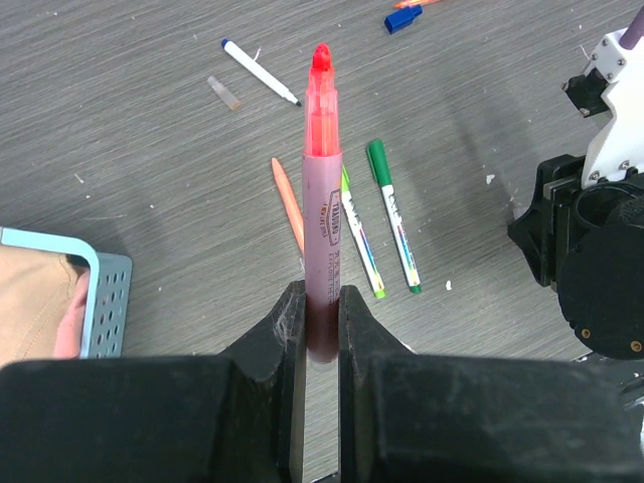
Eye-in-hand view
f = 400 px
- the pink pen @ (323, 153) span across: 1.0 cm
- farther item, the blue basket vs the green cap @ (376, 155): the green cap
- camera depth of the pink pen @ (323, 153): 10.0 cm
